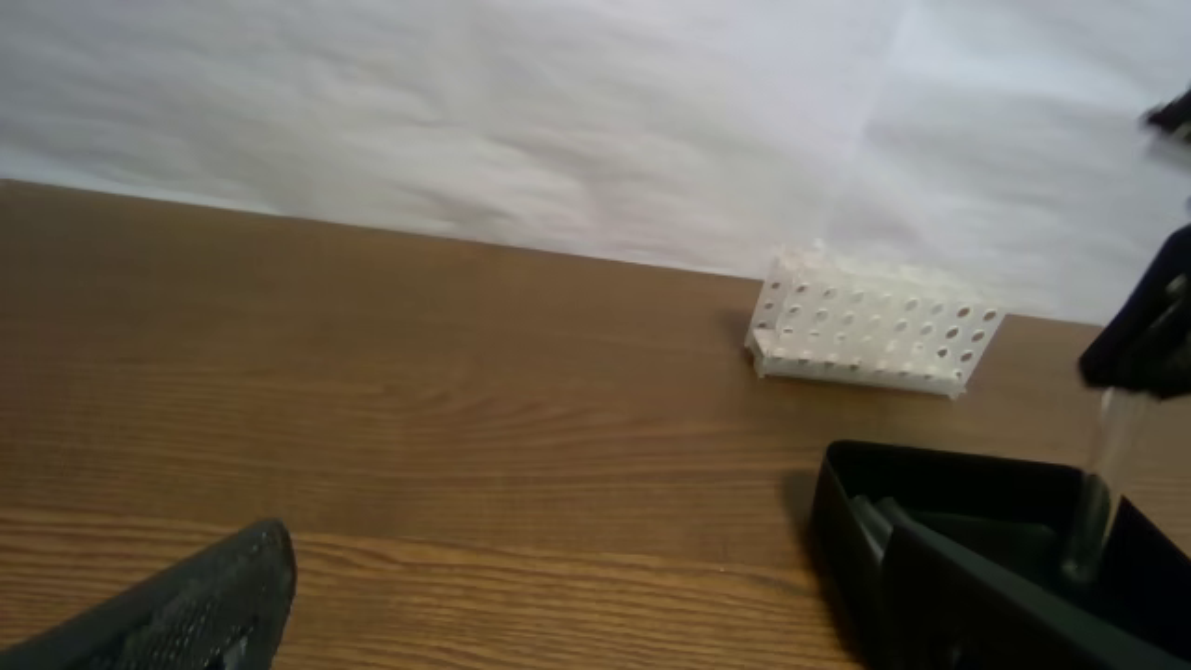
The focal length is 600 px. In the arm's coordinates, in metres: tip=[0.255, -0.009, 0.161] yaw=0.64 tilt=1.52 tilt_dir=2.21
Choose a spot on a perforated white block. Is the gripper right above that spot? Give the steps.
Perforated white block: pixel (869, 324)
Going straight down, the gripper lands: below the image
Offset right in the image ≈ 0.233 m
Offset up in the image ≈ 0.356 m
Image right, in the arm's axes = (cos(yaw), sin(yaw)) = (cos(0.64), sin(0.64)) = (0.802, 0.597)
Image up, in the arm's axes = (-sin(yaw), cos(yaw)) = (-0.597, 0.802)
Move = offset right × image right + offset up × image up = 0.233 × (0.802, 0.597) + 0.356 × (-0.597, 0.802) = (-0.026, 0.425) m
New position = tip + move = (0.255, -0.009) + (-0.026, 0.425) = (0.229, 0.416) m
Distance to move = √((-0.026)² + 0.425²) = 0.426 m
Lined up (within 0.02 m)? 0.426 ≥ 0.02, so no
